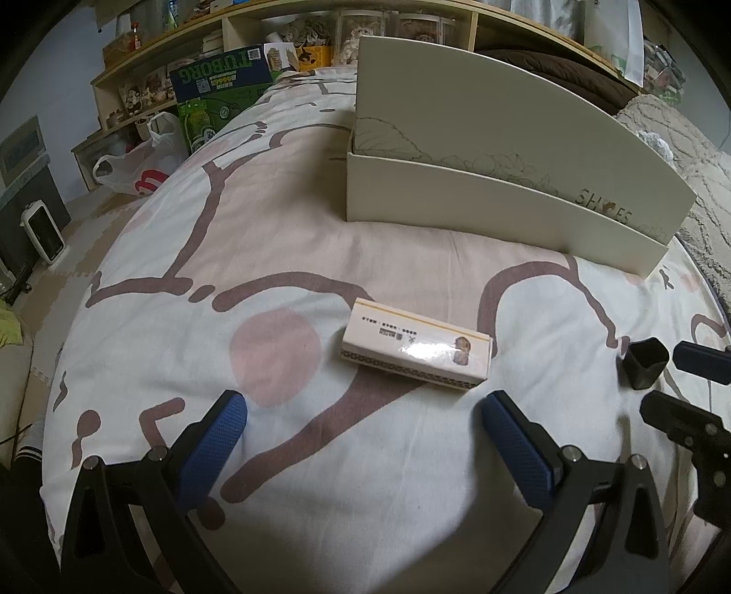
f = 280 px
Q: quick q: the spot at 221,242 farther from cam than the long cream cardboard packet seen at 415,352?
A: yes
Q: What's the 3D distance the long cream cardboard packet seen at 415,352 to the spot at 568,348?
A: ~9.3 centimetres
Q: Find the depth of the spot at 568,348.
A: ~11.9 centimetres
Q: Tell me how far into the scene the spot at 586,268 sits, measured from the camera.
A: ~16.0 centimetres
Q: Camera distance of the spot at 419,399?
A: ~10.5 centimetres
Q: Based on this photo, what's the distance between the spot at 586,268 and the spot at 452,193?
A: ~12.2 centimetres
